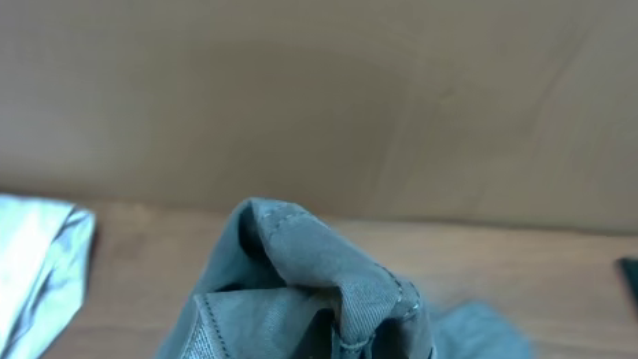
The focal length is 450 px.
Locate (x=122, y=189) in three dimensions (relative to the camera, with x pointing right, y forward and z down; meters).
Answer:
(-0.248, 0.586, 0.013)

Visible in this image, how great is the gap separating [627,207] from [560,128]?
227 millimetres

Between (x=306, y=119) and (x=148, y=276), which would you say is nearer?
(x=306, y=119)

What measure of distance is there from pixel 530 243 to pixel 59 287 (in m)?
0.596

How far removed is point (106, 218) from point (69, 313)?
0.126 m

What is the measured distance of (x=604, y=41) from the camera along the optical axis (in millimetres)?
352

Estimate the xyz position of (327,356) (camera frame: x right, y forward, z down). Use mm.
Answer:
(1, 72, 29)

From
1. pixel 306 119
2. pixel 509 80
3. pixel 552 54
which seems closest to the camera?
pixel 552 54

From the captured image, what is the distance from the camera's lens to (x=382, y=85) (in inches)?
15.90

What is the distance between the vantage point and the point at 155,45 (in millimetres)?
380

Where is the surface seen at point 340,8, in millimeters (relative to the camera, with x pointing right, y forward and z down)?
(17, 338, -130)

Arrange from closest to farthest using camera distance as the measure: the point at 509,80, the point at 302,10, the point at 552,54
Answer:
the point at 302,10 < the point at 552,54 < the point at 509,80

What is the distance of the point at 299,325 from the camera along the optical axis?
0.111 meters

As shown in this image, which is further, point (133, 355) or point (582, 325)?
point (582, 325)

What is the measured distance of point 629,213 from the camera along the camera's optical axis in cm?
58.3

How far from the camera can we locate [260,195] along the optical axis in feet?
1.896

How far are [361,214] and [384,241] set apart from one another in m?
0.049

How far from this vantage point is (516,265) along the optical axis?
1.925 ft

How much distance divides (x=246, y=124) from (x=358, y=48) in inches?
5.93

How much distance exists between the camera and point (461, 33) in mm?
351

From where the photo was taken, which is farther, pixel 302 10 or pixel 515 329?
pixel 515 329

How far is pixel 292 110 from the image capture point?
17.30 inches

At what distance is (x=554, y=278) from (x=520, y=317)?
81 millimetres
